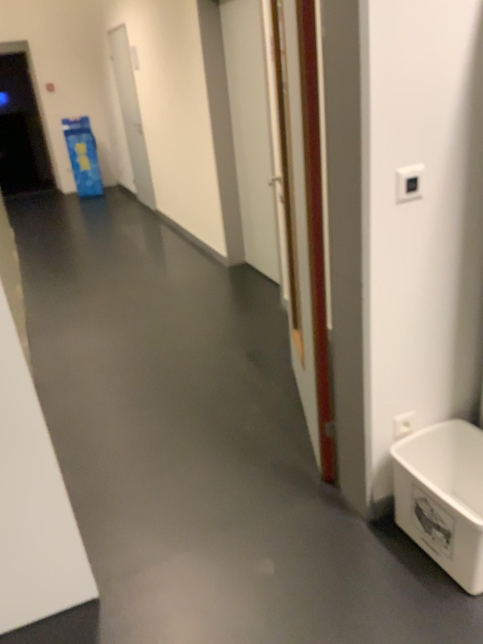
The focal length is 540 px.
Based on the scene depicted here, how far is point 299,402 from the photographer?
2547 millimetres

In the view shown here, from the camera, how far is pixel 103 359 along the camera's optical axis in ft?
10.4

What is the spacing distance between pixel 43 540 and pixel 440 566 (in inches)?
47.0

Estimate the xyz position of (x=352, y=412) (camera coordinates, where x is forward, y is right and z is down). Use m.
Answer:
(1.75, 0.36, 0.31)

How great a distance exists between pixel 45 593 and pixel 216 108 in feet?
11.1

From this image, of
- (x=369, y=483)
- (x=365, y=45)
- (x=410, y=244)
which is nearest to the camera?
(x=365, y=45)

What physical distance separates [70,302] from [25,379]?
2737mm

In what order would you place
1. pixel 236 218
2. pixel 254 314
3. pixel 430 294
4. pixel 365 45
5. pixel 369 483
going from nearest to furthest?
pixel 365 45
pixel 430 294
pixel 369 483
pixel 254 314
pixel 236 218

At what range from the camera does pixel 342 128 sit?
56.1 inches

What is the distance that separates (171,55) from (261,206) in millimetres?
1658

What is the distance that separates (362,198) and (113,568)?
142 centimetres

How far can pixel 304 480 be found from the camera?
82.8 inches

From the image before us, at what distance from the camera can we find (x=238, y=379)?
2.83m

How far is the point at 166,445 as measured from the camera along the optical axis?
2.39 m

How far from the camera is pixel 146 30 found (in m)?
4.97

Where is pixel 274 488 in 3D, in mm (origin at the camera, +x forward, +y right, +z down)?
(2082, 129, 663)

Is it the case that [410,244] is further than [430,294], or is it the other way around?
[430,294]

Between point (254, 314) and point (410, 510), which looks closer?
point (410, 510)

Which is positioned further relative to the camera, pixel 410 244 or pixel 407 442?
pixel 407 442

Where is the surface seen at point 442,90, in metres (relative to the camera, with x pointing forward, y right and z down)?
(1.45, 0.54, -0.60)

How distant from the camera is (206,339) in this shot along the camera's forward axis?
3.28 metres

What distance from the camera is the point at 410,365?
5.83 ft

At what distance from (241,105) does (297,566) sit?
3074 millimetres
